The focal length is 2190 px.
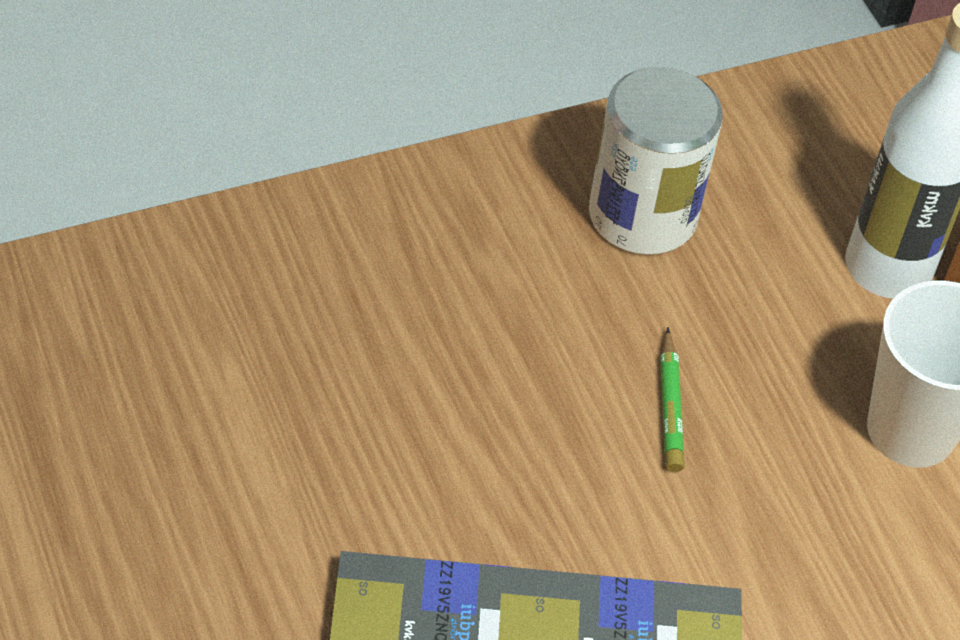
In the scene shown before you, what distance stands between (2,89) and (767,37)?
38.47 inches

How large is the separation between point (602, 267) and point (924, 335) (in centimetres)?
21.8

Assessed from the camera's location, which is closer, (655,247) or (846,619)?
(846,619)

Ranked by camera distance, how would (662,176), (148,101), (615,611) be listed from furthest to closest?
(148,101), (662,176), (615,611)

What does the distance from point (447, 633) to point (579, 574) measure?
88mm

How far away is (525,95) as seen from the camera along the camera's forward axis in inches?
108.23

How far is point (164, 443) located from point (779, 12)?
171.3 centimetres

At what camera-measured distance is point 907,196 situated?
1371mm

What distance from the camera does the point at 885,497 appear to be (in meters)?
1.353

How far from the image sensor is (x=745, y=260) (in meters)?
1.459

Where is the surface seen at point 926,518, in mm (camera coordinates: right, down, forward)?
(275, 122, 1346)

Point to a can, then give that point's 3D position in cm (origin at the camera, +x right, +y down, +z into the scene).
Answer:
(654, 159), at (11.0, -10.1, 137.5)

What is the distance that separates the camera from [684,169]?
1.385 metres

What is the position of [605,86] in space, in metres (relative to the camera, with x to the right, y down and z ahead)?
(0.159, -0.296, 2.769)

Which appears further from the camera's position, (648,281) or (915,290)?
(648,281)

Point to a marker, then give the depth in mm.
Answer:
(671,406), 1368 mm

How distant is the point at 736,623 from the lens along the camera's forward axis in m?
1.276

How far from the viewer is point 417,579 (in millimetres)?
1277

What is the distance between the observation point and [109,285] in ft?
4.614
